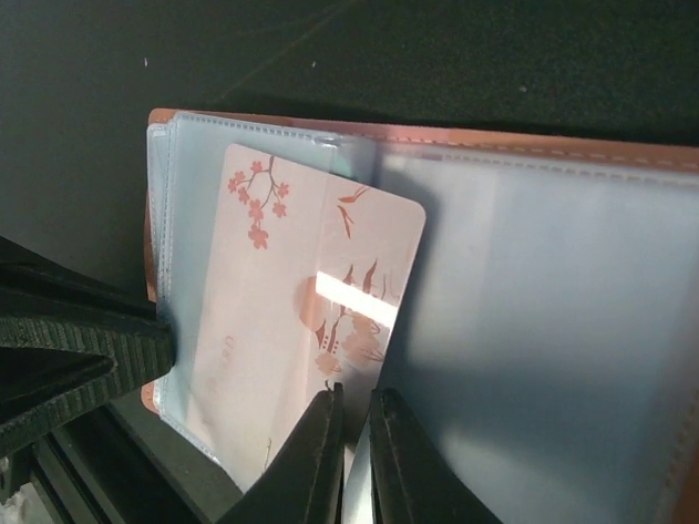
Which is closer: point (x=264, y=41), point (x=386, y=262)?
point (x=386, y=262)
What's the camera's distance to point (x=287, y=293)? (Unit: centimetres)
9.8
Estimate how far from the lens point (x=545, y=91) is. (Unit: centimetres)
7.6
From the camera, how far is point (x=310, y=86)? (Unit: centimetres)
10.6
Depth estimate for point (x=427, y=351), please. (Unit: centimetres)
8.5
